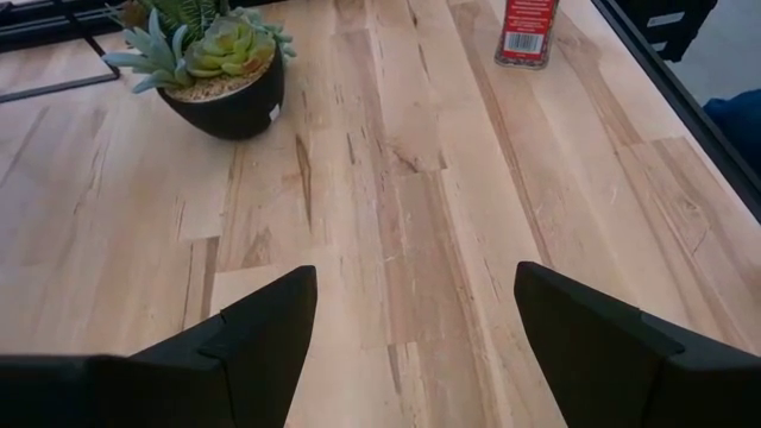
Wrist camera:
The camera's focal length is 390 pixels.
Question: What depth would a depth sensor at the camera report for the red-labelled spice container @ (527, 32)? Tell me briefly.
Answer: About 12.7 in from the camera.

Question: Is the red-labelled spice container @ (527, 32) leftward or rightward of the gripper? Tell me briefly.
Answer: That's right.

Question: On the wrist camera, does the arm need to shift up or down to be pointed dead at the red-labelled spice container @ (527, 32)? Tell me briefly.
Answer: Up, as the camera sees it.

